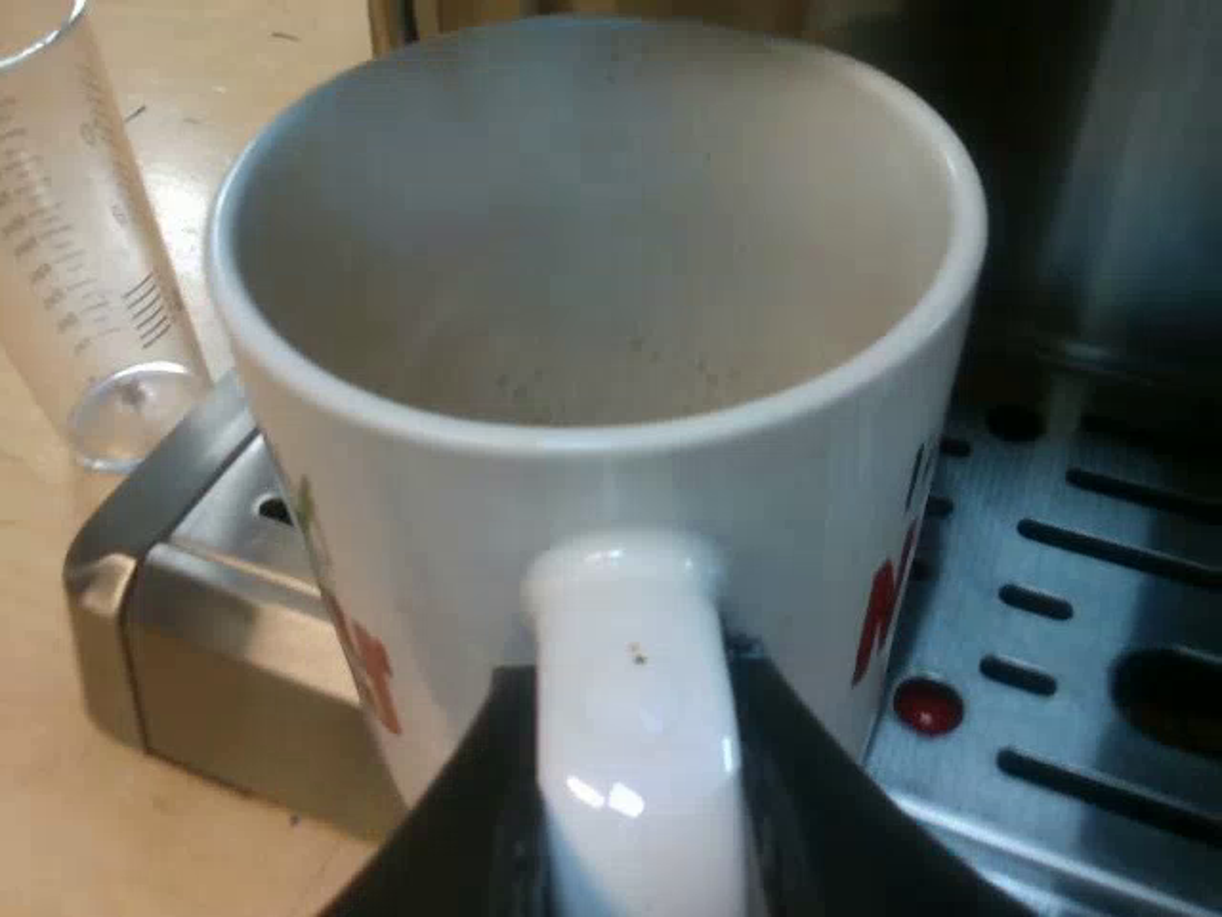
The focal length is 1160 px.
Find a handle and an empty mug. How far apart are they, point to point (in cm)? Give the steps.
Handle: at (638, 725), depth: about 8.8 cm
Empty mug: at (573, 289), depth: about 17.0 cm
Offset across the image: about 4.7 cm
Depth offset = 17.0 - 8.8 = 8.2 cm
Straight-line distance = sqrt(offset across the image^2 + depth offset^2) = sqrt(4.7^2 + 8.2^2) = 9.5 cm
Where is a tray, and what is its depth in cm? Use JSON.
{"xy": [1072, 631], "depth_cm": 19.7}
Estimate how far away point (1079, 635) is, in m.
0.196
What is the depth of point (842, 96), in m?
0.141
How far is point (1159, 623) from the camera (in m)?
0.197
